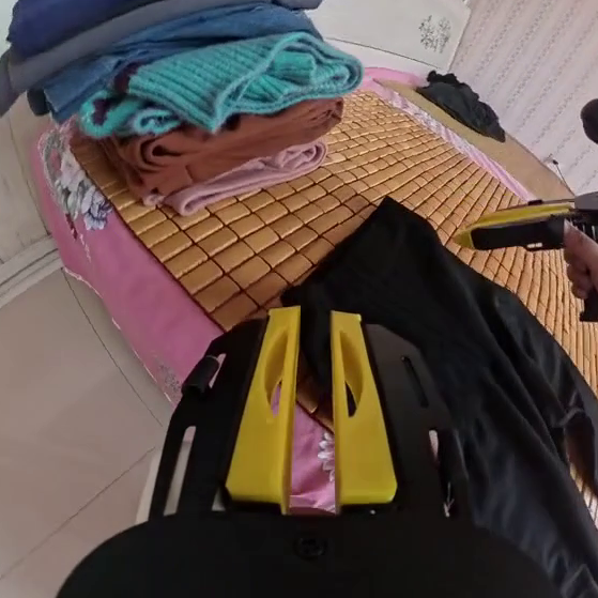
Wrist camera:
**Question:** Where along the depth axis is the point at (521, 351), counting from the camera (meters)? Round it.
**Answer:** 0.35 m

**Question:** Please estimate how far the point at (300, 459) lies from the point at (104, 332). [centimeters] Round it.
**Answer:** 85 cm

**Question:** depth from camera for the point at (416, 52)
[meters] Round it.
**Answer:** 1.23 m

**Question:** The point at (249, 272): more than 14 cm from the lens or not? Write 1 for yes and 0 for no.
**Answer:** 1

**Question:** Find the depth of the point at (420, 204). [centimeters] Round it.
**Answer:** 53 cm

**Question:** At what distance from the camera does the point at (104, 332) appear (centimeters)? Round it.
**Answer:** 84 cm

